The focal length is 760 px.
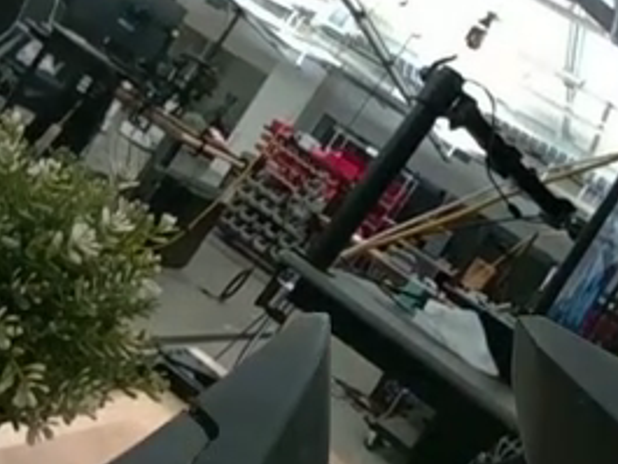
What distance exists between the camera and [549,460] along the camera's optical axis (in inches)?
3.48

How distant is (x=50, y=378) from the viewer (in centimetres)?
37.2

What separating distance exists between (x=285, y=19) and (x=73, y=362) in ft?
15.10

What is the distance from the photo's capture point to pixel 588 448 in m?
0.08

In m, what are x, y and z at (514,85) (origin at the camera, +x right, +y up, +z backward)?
(1.256, 0.896, -4.520)

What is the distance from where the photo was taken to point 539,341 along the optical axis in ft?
0.30

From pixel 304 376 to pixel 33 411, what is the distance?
31.9cm

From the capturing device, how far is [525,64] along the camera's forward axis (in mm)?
4492

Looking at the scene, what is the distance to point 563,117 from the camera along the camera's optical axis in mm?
4501

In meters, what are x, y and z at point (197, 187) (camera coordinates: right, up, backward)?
(-0.635, 0.256, -4.388)

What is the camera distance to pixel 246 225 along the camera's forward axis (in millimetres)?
4406

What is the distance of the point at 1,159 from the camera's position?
39.1 centimetres

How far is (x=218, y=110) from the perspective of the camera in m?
4.80

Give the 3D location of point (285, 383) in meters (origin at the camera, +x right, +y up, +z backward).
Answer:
(-0.002, -0.016, -0.081)
